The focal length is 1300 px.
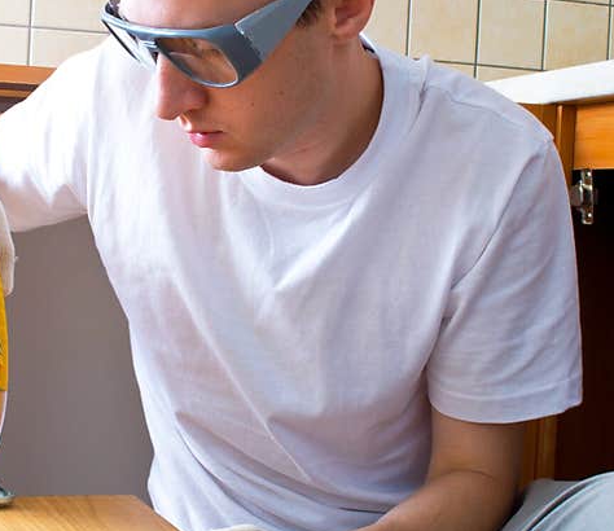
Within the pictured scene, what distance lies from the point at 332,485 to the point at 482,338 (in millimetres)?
201

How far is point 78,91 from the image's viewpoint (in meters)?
1.30

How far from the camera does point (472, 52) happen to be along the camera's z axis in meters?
2.44

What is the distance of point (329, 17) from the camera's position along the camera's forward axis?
3.79 feet

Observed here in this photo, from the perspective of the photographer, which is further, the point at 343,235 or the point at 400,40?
the point at 400,40

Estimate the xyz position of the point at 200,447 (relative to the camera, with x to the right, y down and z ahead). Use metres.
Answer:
(-0.11, 0.18, 1.29)

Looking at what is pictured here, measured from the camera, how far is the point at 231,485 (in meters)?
1.27

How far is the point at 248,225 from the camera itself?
1.23 metres

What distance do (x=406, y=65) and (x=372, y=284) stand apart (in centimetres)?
23

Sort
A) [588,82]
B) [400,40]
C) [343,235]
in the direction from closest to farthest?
1. [343,235]
2. [588,82]
3. [400,40]

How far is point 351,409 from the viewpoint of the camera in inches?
48.2

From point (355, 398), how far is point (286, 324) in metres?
0.10

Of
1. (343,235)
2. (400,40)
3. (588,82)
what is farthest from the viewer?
(400,40)

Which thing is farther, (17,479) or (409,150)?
(17,479)

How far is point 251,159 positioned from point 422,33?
135 cm

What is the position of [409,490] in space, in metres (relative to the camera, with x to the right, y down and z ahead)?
(0.10, 0.22, 1.29)

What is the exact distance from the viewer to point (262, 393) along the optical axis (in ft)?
4.00

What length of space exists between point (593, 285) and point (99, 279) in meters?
0.74

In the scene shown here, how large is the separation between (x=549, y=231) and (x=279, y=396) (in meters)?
0.30

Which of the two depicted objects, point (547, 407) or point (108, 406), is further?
point (108, 406)

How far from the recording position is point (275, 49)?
1.10m

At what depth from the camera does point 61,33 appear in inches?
86.6

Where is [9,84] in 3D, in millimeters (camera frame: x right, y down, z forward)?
(-373, -227, 1628)
